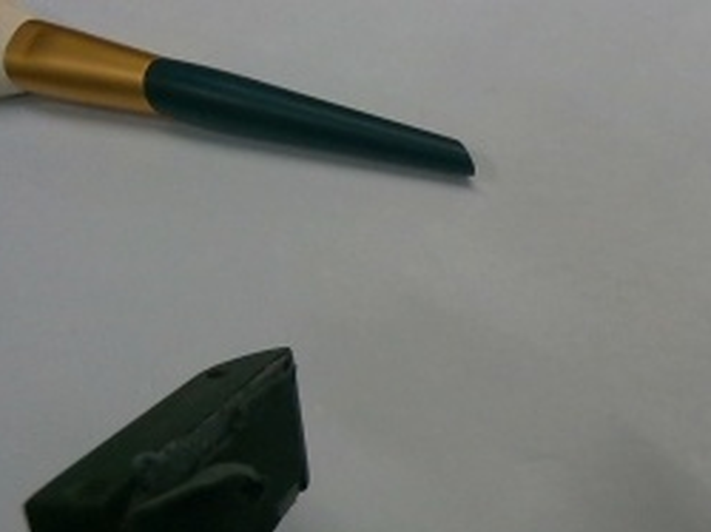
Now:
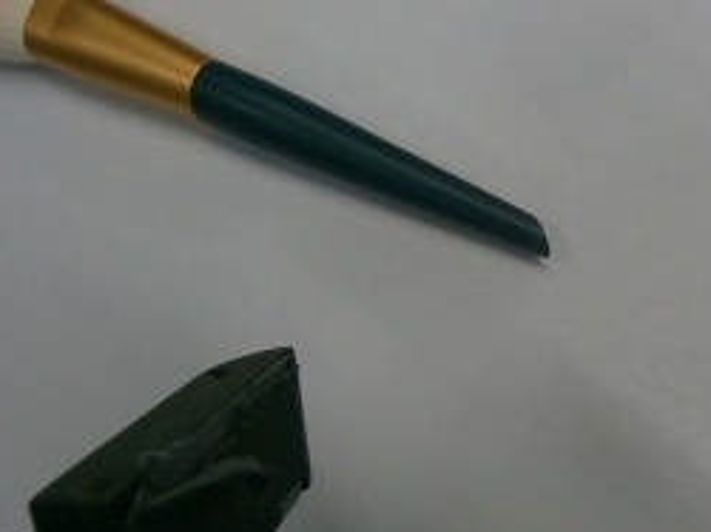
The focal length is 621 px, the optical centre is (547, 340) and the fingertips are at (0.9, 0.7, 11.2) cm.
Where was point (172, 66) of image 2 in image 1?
[127, 66]
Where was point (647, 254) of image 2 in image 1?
[569, 163]
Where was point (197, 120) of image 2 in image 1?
[155, 113]
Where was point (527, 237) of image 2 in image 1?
[452, 157]
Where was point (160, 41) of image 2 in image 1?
[117, 49]
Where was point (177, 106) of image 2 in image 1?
[136, 102]
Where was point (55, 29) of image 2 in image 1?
[29, 54]
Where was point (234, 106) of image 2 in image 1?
[185, 90]
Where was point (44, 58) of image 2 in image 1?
[22, 82]
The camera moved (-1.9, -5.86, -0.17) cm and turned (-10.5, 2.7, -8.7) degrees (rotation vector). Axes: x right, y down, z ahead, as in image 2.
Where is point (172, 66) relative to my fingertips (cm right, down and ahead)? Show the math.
In image 1: (127, 66)
Lens distortion: small
Corrected for the turn = (127, 66) rotated by (10.5, -2.7, 8.7) degrees = (92, -173)
Parallax in y = -173 − 66 = -239 px
Pixels from centre = -173 − 340 = -513 px
Depth = (focal length × move down − pixels from centre × move ahead) / parallax = (621 × (-5.86) − (-513) × (-0.17)) / (-239) = (-3639.06 − 87.21) / (-239) = -3726.27 / (-239) = 15.6 cm
Right of the camera ≈ -9.6 cm
Down from the camera ≈ -7.0 cm
From the fingertips = (right, down, depth) − fingertips = (-9.6, -7.0, 15.6) − (0.9, 0.7, 11.2) = (-10.5, -7.7, 4.4) cm
Would closing now pinch that exact spot? no
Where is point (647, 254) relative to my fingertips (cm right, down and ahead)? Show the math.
In image 1: (569, 163)
Lens distortion: small
Corrected for the turn = (569, 163) rotated by (10.5, -2.7, 8.7) degrees = (578, 36)
Parallax in y = 36 − 254 = -218 px
Pixels from centre = 36 − 340 = -304 px
Depth = (focal length × move down − pixels from centre × move ahead) / parallax = (621 × (-5.86) − (-304) × (-0.17)) / (-218) = (-3639.06 − 51.68) / (-218) = -3690.74 / (-218) = 16.9 cm
Right of the camera = (x − centre x) × depth / focal length = (647 − 547) × 16.9 / 621 = 2.7 cm
Down from the camera = (y − centre y) × depth / focal length = (254 − 340) × 16.9 / 621 = -2.3 cm
From the fingertips = (right, down, depth) − fingertips = (2.7, -2.3, 16.9) − (0.9, 0.7, 11.2) = (1.8, -3.0, 5.7) cm
Would closing now pinch that exact spot? no
